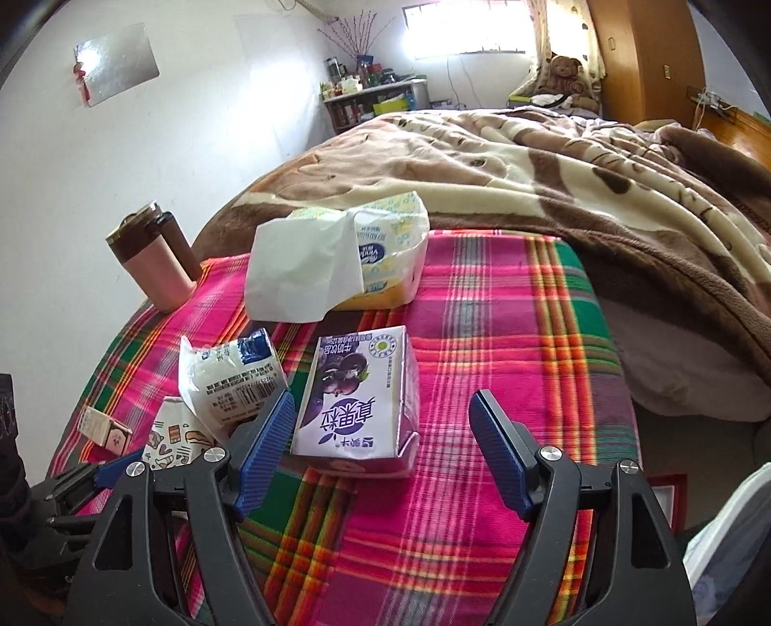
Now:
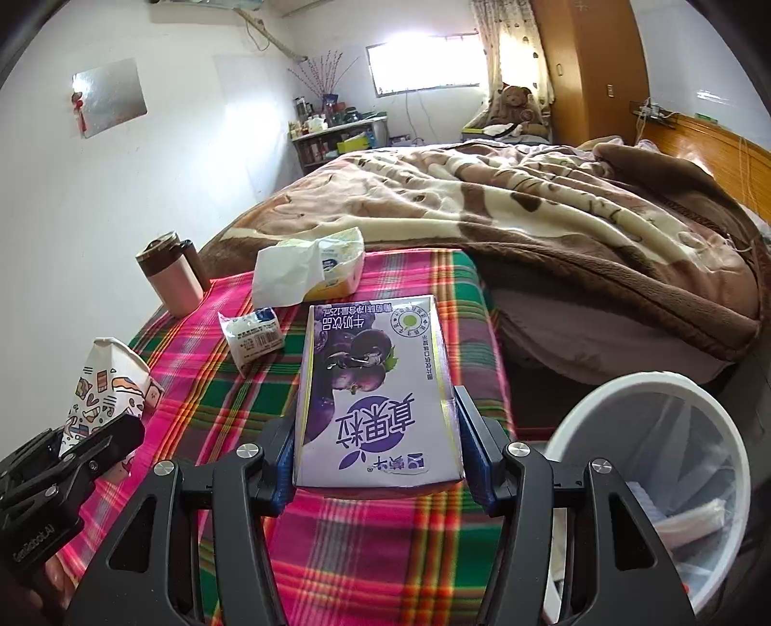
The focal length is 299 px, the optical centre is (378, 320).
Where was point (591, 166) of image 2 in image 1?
[660, 149]
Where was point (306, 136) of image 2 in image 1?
[339, 97]
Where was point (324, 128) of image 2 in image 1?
[359, 89]
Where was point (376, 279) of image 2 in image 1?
[445, 279]
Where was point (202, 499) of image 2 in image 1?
on the gripper
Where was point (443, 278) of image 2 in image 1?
[552, 287]
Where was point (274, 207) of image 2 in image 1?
[299, 168]
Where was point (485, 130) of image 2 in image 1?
[534, 99]
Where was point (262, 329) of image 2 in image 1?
[248, 377]
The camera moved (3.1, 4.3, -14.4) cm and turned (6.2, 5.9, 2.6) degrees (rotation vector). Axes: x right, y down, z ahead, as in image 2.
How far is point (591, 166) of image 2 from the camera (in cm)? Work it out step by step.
Match in image 1: (660, 149)
Lens distortion: too large to triangulate
Estimated depth ~ 74.8 cm
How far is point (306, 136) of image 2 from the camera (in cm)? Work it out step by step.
Match in image 1: (339, 97)
Lens distortion: too large to triangulate
Estimated depth ~ 198.4 cm
